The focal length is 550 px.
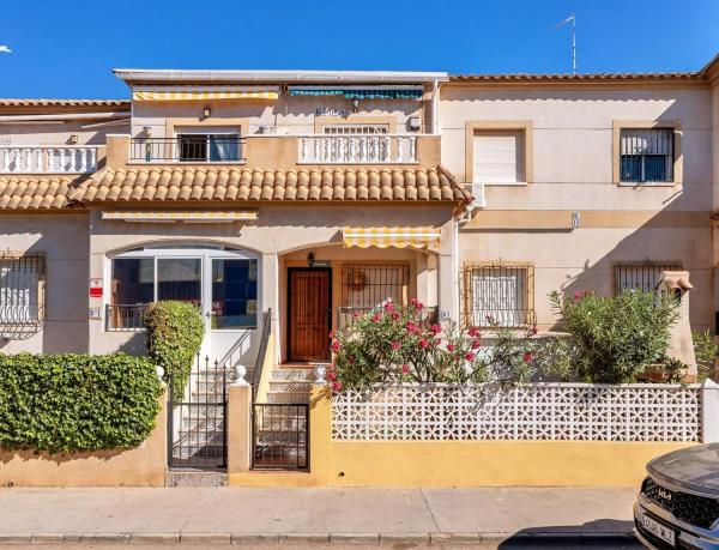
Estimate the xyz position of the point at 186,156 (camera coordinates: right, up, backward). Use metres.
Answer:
(-4.27, 2.93, -13.45)

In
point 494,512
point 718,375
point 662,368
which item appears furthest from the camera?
point 718,375

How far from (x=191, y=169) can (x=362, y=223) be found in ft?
13.1

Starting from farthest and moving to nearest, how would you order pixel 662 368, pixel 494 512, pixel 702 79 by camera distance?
1. pixel 702 79
2. pixel 662 368
3. pixel 494 512

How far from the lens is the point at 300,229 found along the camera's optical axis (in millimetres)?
11250

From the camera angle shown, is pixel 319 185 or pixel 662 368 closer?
pixel 662 368

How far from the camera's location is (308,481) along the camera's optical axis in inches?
301

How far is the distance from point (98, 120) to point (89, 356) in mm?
8773

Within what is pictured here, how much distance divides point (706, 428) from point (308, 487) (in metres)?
5.64

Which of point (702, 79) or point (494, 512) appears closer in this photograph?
point (494, 512)

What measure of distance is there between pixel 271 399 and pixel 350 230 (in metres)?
3.63

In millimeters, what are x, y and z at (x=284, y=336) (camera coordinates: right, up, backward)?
(-1729, -1411, -12586)

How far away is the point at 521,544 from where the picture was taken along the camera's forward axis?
615 centimetres

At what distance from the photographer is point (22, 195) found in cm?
1183

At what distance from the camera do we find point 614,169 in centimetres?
1361

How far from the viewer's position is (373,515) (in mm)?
6691

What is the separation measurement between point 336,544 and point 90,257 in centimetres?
819

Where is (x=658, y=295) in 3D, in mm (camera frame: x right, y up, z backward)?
(4528, -309, -8258)

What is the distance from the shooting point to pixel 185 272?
11508 millimetres

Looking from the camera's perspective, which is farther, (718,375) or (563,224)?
(563,224)

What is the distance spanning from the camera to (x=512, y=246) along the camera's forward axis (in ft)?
44.6

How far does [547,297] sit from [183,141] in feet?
31.3

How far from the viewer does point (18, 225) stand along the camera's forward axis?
12.1 meters
